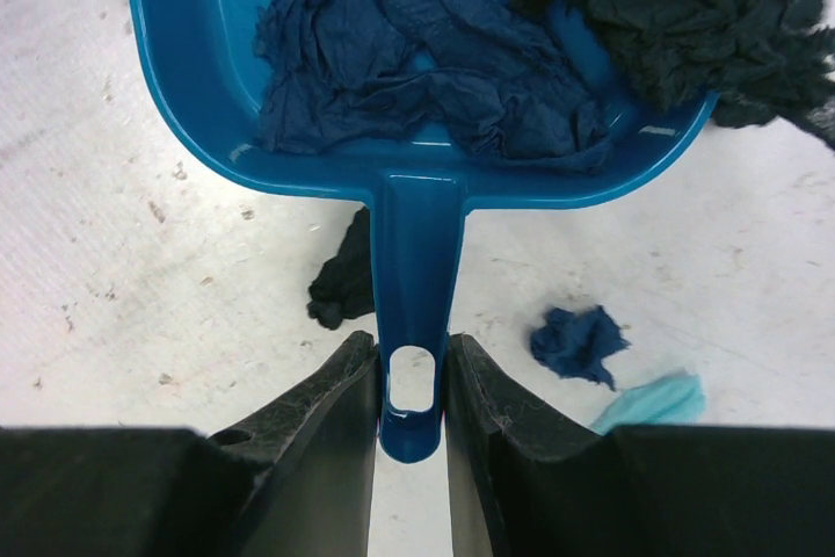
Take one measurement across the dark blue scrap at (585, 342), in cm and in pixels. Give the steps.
Real size ≈ 4.4 cm
Endpoints: (537, 330), (618, 351)
Size in pixels = √((618 - 537)² + (351 - 330)²) = 84 px
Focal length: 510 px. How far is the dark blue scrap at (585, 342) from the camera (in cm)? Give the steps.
Distance from the camera = focal length × real size / size in pixels = 510 × 4.4 / 84 = 26.7 cm
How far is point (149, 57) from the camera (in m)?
0.099
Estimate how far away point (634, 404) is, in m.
0.304
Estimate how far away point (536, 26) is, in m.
0.104
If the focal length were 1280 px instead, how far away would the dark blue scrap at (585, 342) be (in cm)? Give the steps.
Distance from the camera = focal length × real size / size in pixels = 1280 × 4.4 / 84 = 67.0 cm
